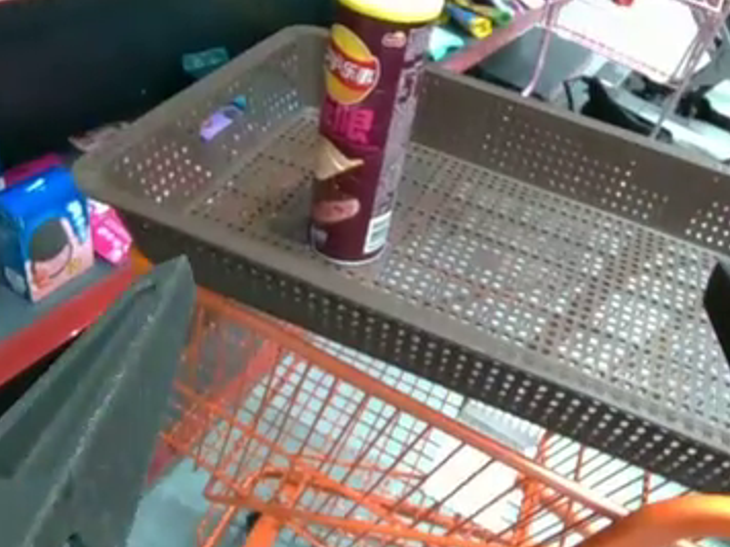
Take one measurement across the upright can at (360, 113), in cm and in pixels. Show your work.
True size ≈ 6.3 cm
Endpoints: (320, 110), (412, 119)
Size in the image = √((412 − 320)² + (119 − 110)²) = 92 px
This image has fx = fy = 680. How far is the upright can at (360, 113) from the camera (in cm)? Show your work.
Depth = focal length × true size / size in the image = 680 × 6.3 / 92 = 46.6 cm
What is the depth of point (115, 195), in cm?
44.8
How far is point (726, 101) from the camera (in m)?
2.153
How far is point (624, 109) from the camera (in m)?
1.947
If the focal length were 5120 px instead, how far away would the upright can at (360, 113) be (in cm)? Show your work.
Depth = focal length × true size / size in the image = 5120 × 6.3 / 92 = 350.6 cm
